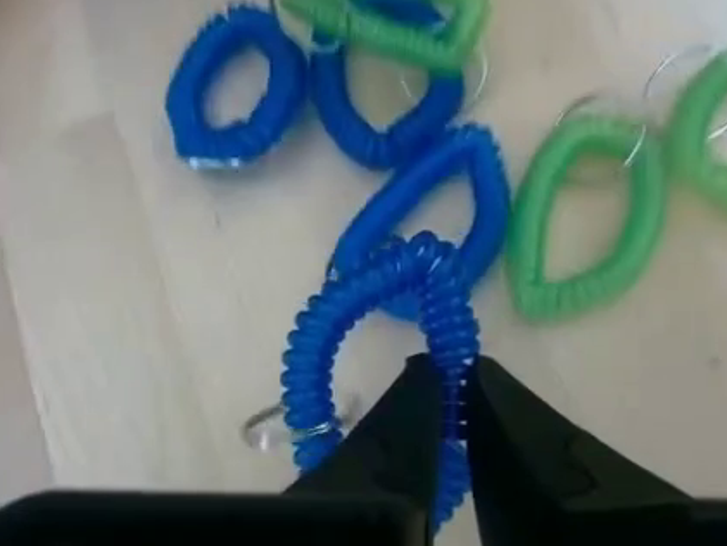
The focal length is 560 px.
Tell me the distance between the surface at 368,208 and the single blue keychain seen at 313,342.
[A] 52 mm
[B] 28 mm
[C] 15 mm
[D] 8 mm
A
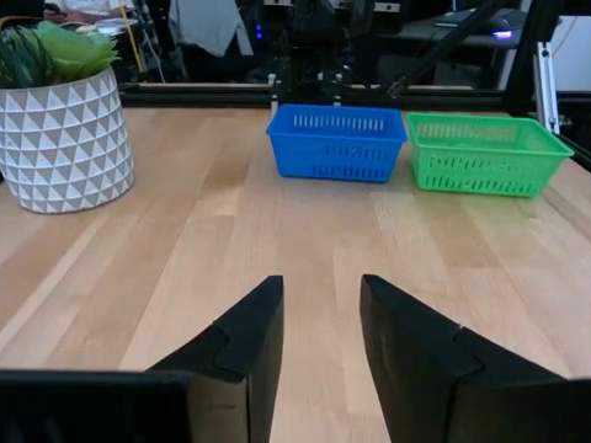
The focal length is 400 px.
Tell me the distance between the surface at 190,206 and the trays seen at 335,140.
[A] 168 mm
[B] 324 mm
A
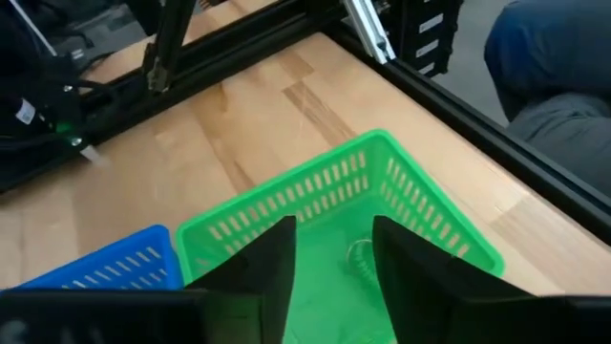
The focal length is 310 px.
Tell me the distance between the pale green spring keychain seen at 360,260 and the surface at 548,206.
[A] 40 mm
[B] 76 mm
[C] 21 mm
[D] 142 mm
D
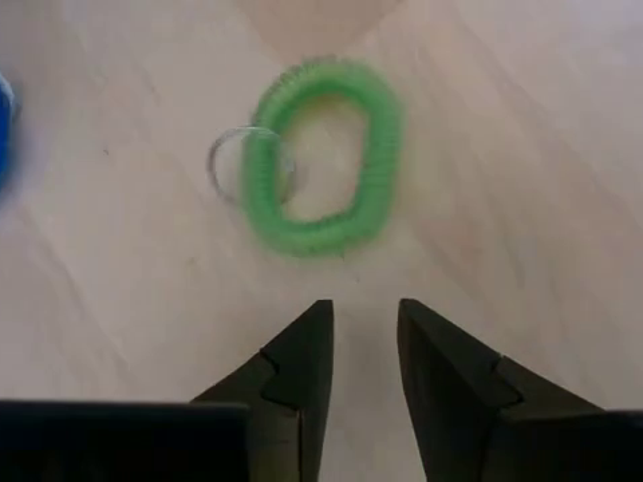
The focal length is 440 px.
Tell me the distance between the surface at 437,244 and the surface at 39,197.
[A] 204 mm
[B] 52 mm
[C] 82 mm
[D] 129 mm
D
